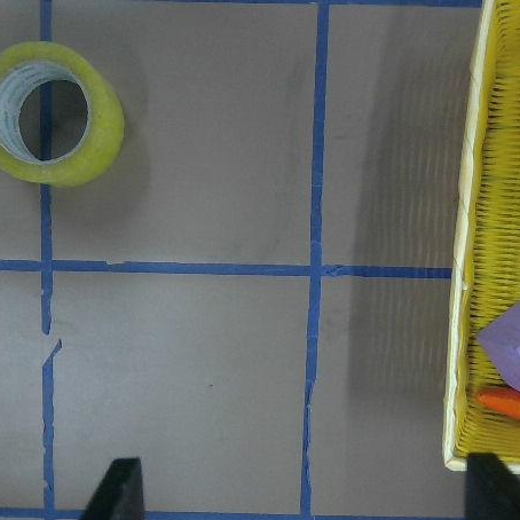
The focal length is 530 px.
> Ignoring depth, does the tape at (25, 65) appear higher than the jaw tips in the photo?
yes
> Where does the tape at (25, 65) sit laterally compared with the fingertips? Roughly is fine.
left 20 cm
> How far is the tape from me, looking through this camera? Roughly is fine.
42 cm
